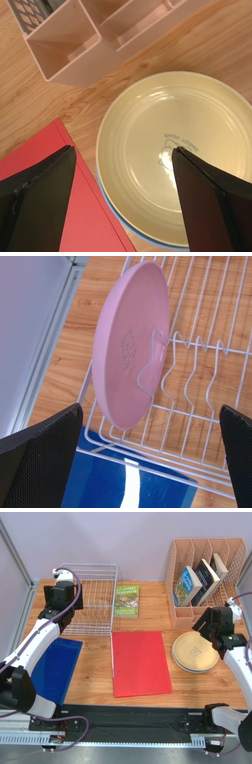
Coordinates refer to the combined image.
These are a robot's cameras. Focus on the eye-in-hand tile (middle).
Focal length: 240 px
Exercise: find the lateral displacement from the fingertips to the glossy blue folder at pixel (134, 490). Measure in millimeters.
Something like 25 mm to the left.
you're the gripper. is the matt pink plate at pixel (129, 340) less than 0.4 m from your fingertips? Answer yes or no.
yes
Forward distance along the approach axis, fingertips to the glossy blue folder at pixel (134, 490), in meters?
I'd say 0.017 m.
